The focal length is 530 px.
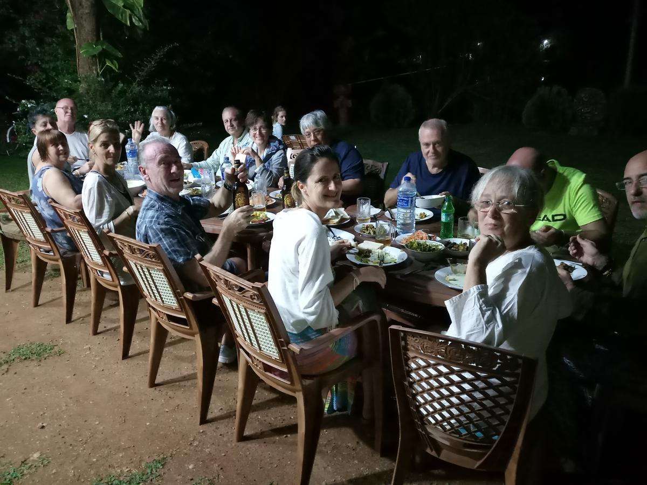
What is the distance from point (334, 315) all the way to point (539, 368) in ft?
2.65

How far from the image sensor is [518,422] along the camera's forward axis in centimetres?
174

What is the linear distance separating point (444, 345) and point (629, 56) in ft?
46.9

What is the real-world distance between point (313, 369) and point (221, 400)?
1.00 metres

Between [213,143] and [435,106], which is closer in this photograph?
[213,143]

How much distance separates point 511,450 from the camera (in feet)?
5.92

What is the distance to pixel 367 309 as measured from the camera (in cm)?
260

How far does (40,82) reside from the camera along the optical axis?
10414 millimetres

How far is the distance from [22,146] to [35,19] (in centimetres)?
281

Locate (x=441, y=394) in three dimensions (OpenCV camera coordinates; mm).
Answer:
(402, 518, 1786)

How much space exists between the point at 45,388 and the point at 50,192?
1349mm

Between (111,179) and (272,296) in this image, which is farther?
(111,179)

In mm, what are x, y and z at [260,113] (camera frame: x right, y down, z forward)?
(-561, -1143, 4652)

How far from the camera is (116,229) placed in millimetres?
3381

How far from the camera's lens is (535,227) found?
3158 millimetres

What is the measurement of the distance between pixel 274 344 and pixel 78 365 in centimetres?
191

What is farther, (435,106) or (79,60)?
(435,106)

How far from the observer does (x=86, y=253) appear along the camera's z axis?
3.42m

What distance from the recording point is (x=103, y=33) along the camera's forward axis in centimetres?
811

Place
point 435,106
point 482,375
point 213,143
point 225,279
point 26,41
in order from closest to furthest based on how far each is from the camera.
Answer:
point 482,375
point 225,279
point 26,41
point 213,143
point 435,106

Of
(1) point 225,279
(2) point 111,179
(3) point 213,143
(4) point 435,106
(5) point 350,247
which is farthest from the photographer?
(4) point 435,106

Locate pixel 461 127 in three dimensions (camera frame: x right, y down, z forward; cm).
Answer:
(380, -316, 1450)

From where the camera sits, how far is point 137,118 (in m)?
8.26
